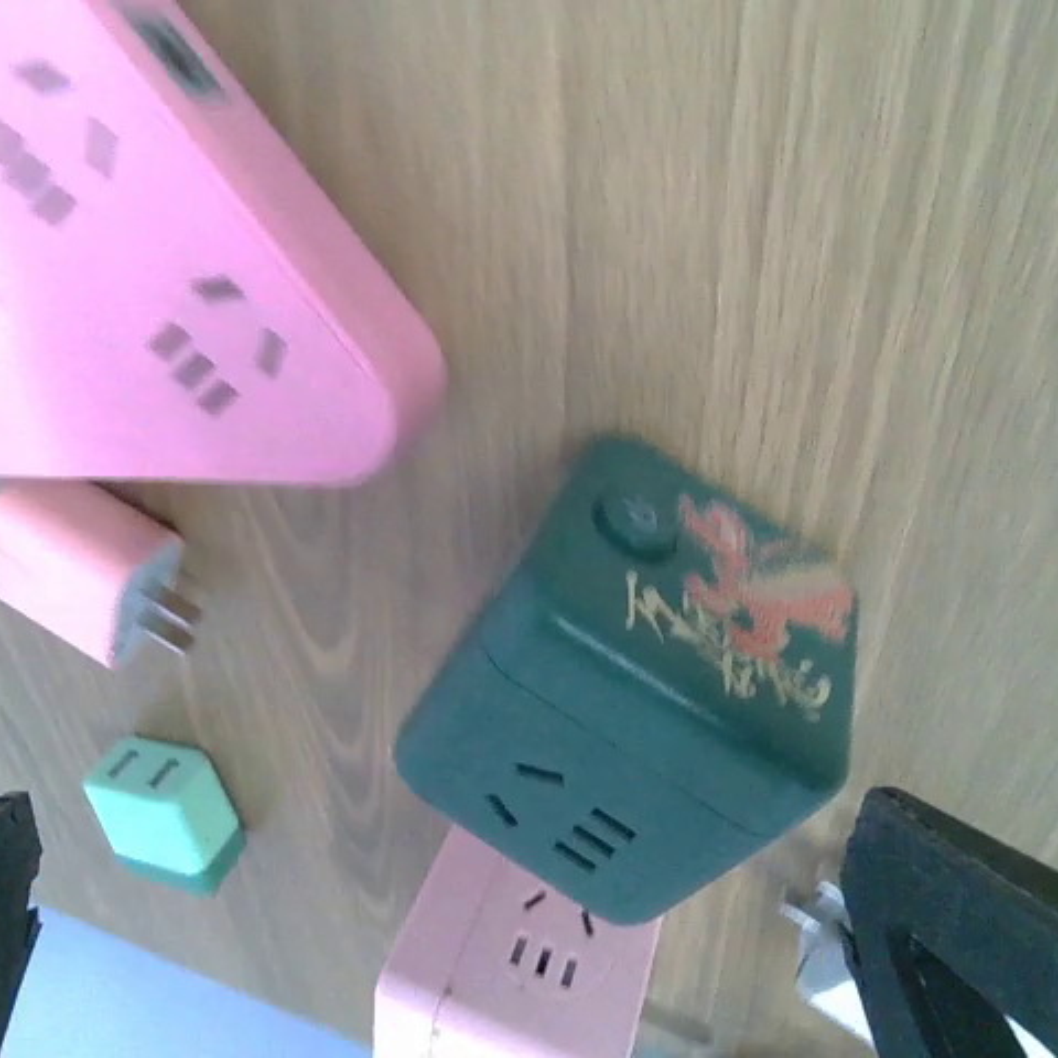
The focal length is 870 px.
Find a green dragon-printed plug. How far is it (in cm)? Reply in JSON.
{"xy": [635, 717], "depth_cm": 12.6}
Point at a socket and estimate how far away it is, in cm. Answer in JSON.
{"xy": [58, 263], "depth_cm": 15.1}
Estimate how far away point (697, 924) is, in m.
0.235
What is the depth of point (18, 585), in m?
0.230
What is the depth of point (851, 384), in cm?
14.3
